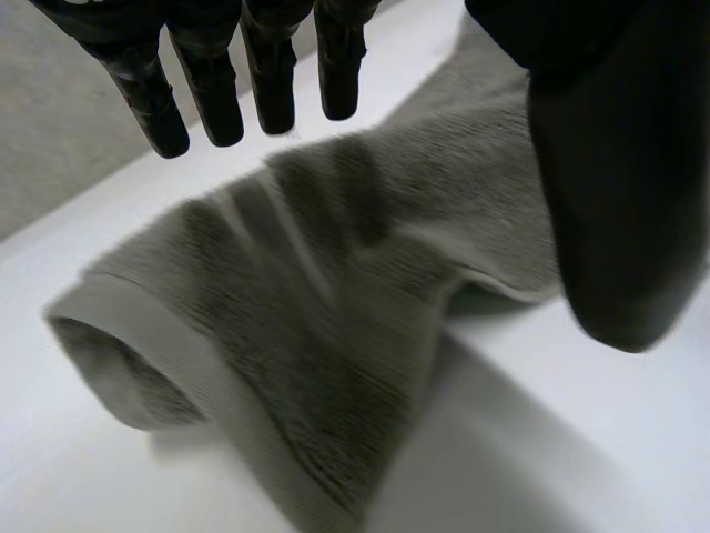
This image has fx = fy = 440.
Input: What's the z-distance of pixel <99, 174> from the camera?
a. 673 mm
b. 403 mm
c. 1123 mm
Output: a
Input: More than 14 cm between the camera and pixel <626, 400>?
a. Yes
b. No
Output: a
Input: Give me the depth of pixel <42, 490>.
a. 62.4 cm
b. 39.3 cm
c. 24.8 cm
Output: c
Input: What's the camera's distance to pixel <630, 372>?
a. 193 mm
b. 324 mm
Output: a
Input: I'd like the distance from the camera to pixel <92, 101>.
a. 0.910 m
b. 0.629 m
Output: b
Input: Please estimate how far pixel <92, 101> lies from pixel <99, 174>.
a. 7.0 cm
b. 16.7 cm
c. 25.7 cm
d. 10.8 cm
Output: d
